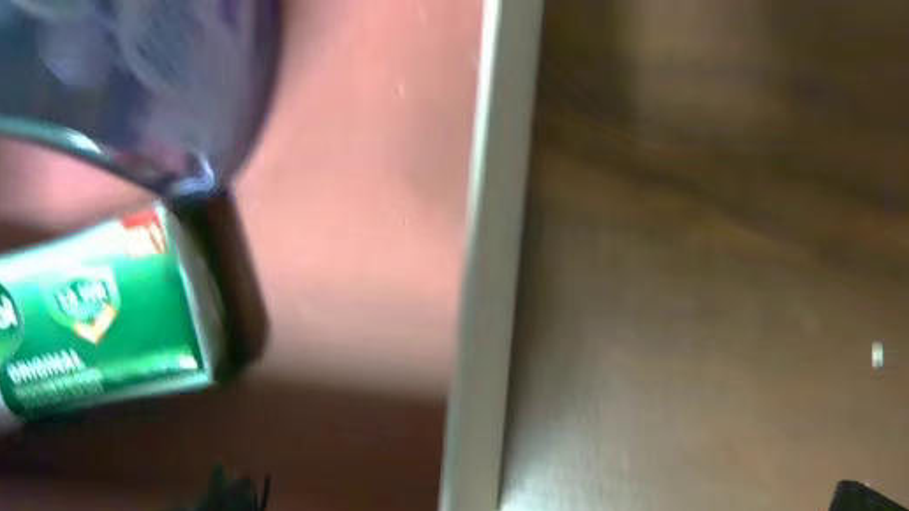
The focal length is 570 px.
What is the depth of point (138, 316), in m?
0.169
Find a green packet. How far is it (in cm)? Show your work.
Pixel: (101, 309)
Edges: (72, 234), (108, 401)
Apparent size = √((108 - 72)² + (401 - 234)²) = 171 px
Real size ≈ 5.1 cm
Depth = focal length · real size / apparent size = 570 · 5.1 / 171 = 17.0 cm
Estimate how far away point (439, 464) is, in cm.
19.5
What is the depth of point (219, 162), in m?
0.186
